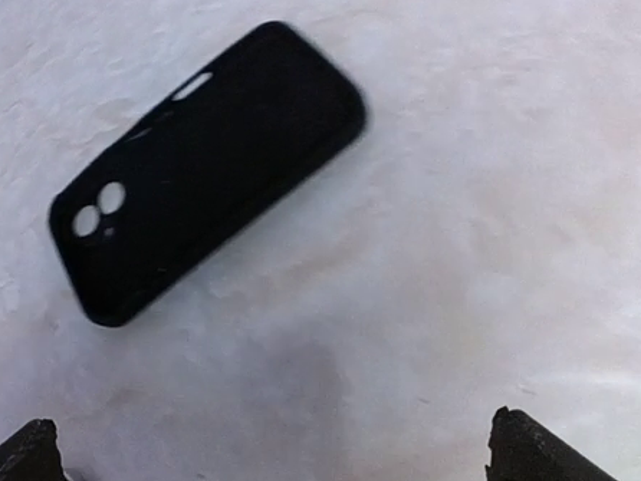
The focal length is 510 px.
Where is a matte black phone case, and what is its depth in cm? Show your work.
Location: (214, 155)
Opposite edges: (68, 273), (329, 63)
Span in pixels = sqrt((329 - 68)^2 + (273 - 63)^2) = 335 px
Real span: about 15.4 cm
Distance = focal length * real span / span in pixels = 510 * 15.4 / 335 = 23.4 cm
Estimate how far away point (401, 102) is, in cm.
20.3
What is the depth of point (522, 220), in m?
0.169
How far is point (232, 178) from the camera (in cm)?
21.4
